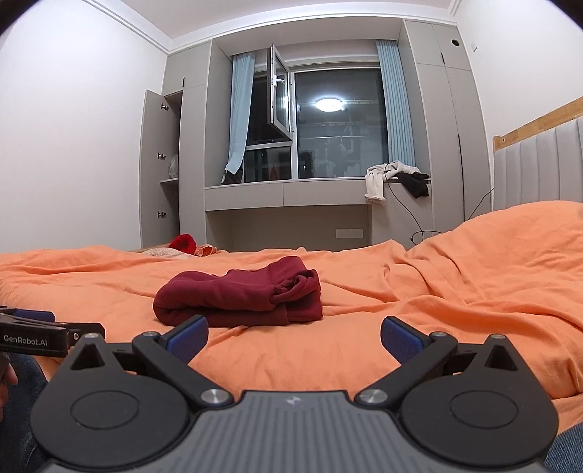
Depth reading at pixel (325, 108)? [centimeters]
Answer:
267 centimetres
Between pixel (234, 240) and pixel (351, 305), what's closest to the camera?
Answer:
Pixel (351, 305)
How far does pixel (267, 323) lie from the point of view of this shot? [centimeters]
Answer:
35 centimetres
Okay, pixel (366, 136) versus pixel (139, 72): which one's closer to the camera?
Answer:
Pixel (139, 72)
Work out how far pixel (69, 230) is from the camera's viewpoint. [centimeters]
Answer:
138 centimetres
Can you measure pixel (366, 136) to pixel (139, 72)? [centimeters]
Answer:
241 centimetres
